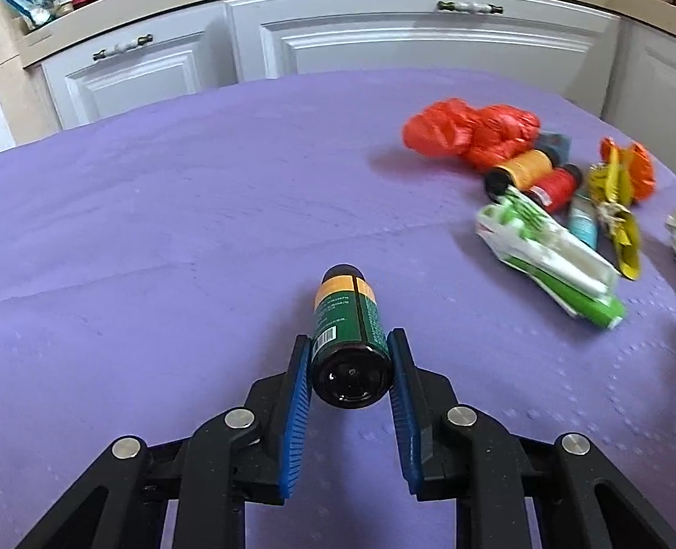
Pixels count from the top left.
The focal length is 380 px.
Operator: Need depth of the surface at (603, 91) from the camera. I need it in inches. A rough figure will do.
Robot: 25 in
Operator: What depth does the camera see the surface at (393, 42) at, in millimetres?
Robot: 533 mm
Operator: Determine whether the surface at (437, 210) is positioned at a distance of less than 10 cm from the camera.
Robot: No
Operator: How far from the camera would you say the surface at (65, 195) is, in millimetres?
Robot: 267 mm
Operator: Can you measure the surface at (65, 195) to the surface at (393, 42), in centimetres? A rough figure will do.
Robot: 53 cm
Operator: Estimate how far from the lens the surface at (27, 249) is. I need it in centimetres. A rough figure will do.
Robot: 22 cm
